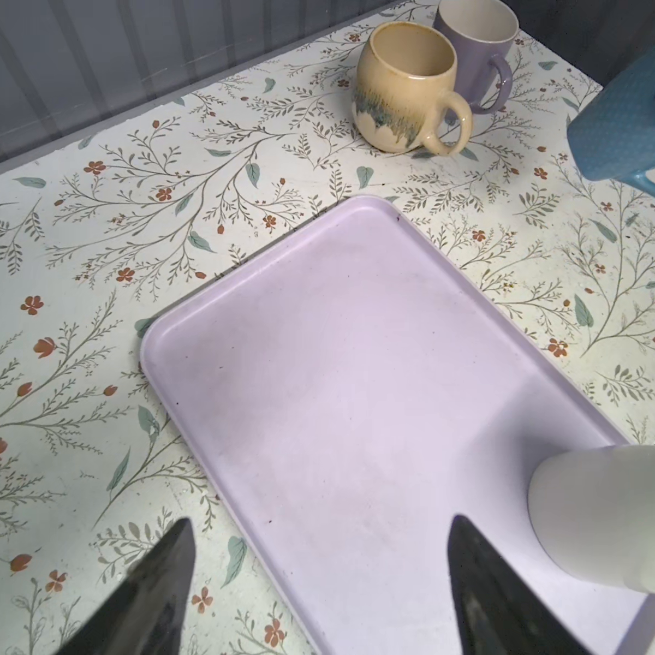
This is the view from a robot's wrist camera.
Pretend the robot grabs the tray at [369, 408] and brings it to the blue mug at [623, 137]. Does the gripper carry it left or right in the frame?
=> right
Is the white mug at [653, 519] hovering to the left of the claw? Answer yes or no.
=> no
For reaching the white mug at [653, 519], does the blue mug at [623, 137] go up or down in the picture?
=> down
The white mug at [653, 519] is the target. Does the tray at [369, 408] need to go farther from the camera or closer to it to reach it? Answer with one word.
=> closer
Hey, in this wrist-cam shot, is the white mug at [653, 519] down or up from the tray at [369, 408]?
=> down
Would the fingertips overshoot the blue mug at [623, 137] if the gripper advanced 45 cm? Answer yes or no.
=> yes
